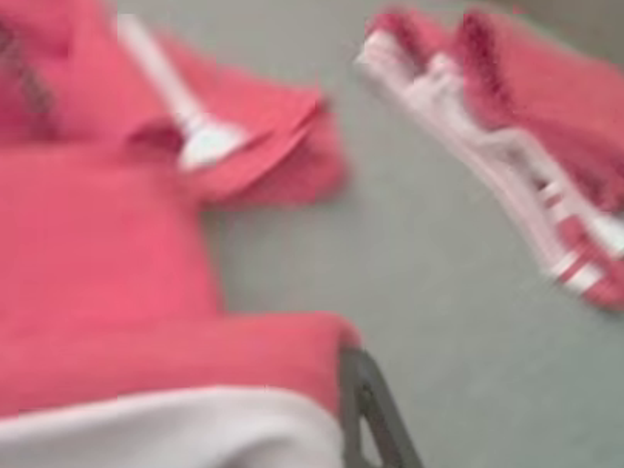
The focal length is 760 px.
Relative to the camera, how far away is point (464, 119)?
35.3 cm

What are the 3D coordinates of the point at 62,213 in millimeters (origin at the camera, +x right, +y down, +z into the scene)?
(-54, -4, 165)

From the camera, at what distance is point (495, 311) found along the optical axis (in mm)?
266

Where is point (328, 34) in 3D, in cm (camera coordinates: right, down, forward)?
(0.9, -10.2, 40.0)

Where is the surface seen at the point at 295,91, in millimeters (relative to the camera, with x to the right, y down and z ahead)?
(-6, -54, 294)

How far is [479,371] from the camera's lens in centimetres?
24.0

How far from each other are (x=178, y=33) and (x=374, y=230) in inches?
5.15

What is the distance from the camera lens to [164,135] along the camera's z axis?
0.19 m

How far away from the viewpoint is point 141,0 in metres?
0.35

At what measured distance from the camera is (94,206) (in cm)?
16.9

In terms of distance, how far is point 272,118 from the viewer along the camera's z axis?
26.9 centimetres

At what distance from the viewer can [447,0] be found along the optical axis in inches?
22.70

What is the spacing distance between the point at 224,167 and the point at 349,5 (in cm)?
25.2

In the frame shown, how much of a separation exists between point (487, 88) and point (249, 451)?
29.9 centimetres

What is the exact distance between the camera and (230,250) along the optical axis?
9.09 inches
